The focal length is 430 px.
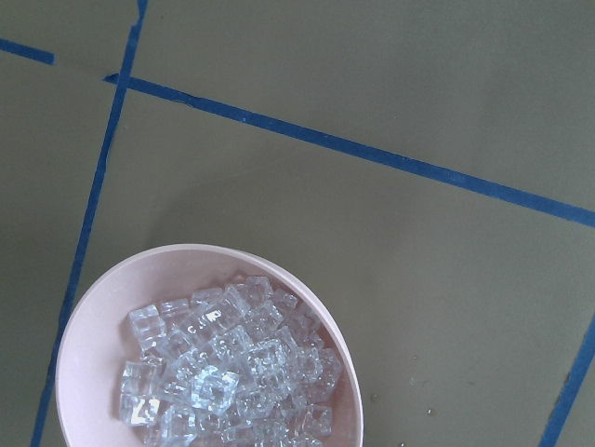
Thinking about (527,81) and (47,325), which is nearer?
(527,81)

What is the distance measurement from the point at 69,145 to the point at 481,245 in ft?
1.15

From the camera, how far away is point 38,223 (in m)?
0.39

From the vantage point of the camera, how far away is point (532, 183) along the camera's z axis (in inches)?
11.78

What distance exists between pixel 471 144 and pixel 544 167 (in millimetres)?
50

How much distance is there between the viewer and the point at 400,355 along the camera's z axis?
1.071 feet

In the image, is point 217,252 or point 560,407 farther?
point 560,407

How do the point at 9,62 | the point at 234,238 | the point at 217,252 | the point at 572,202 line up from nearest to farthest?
1. the point at 217,252
2. the point at 572,202
3. the point at 234,238
4. the point at 9,62

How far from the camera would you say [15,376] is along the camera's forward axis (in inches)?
16.00

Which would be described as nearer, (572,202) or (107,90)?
(572,202)

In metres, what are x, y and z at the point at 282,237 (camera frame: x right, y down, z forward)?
(-0.013, 0.012, 0.341)

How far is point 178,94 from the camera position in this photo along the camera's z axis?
351 millimetres

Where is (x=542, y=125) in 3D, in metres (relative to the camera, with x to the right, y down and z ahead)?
(0.168, -0.067, 0.295)

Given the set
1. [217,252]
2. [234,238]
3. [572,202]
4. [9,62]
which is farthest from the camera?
[9,62]

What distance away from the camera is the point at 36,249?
0.39 m

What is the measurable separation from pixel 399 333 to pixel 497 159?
0.477ft

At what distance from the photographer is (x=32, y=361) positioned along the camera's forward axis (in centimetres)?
40.1

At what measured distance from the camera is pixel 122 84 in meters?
0.36

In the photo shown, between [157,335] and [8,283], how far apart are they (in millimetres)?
183

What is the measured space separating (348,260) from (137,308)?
0.538 ft

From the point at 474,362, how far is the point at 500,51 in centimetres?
22.2

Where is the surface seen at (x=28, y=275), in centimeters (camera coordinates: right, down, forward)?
(-24.9, 4.9, 39.6)

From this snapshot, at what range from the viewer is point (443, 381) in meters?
0.32
